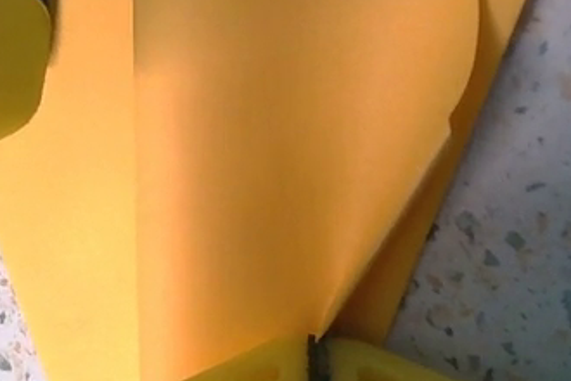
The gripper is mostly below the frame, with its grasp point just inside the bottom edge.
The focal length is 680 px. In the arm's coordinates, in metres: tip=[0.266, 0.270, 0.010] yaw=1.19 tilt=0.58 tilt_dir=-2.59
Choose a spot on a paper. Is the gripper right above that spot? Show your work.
Paper: pixel (291, 47)
Where the gripper would land: (330, 366)
Offset right in the picture ~ -0.001 m
Offset up in the picture ~ 0.045 m
Picture right, in the arm's axes = (cos(yaw), sin(yaw)) = (cos(1.19), sin(1.19)) = (0.372, 0.928)
Picture up, in the arm's axes = (-sin(yaw), cos(yaw)) = (-0.928, 0.372)
Move = offset right * picture right + offset up * picture up = -0.001 * (0.372, 0.928) + 0.045 * (-0.928, 0.372) = (-0.042, 0.016) m
Target = tip + move = (0.266, 0.270) + (-0.042, 0.016) = (0.224, 0.286) m
Length of the move = sqrt((-0.042)**2 + 0.016**2) = 0.045 m
Lined up (within 0.02 m)? 0.045 >= 0.02, so no
